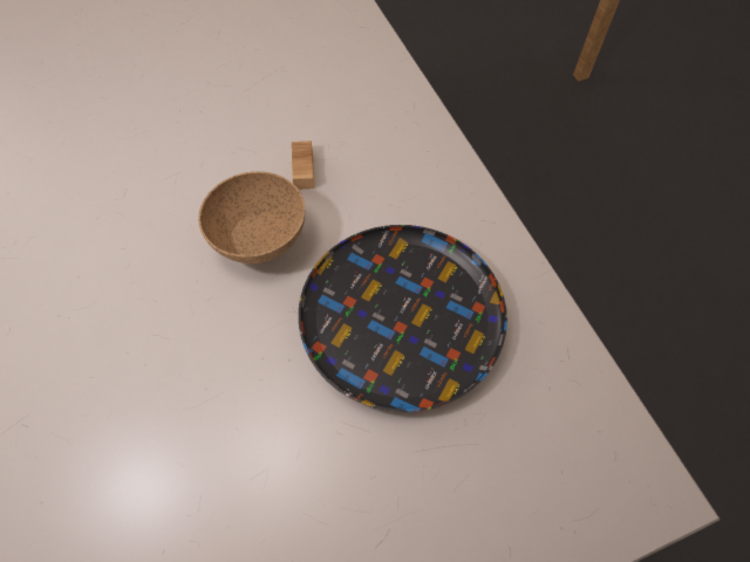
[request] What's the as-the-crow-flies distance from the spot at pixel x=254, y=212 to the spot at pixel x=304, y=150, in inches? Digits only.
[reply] 3.8
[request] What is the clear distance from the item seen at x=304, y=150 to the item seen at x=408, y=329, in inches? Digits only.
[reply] 3.5
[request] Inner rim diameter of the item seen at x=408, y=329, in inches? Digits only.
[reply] 7.9
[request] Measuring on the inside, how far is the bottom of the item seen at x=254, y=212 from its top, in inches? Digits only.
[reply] 1.6
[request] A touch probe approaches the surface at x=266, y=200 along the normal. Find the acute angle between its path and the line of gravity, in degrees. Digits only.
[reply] 52
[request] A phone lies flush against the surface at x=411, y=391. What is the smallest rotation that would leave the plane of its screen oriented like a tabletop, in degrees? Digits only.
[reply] 1
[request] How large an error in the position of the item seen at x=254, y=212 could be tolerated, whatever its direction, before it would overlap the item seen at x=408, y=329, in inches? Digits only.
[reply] 1.2
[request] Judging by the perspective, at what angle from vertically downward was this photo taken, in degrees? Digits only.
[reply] 30
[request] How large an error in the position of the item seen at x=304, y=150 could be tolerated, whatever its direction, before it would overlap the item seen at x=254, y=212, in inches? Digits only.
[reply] 1.1
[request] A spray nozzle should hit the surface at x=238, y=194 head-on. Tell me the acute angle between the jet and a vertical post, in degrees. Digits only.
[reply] 62
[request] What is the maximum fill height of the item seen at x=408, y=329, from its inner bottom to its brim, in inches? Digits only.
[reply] 0.5
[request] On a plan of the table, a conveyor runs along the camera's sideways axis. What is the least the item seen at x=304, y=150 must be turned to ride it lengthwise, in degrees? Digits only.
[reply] 85
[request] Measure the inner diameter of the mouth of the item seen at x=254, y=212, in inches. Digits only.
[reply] 4.1
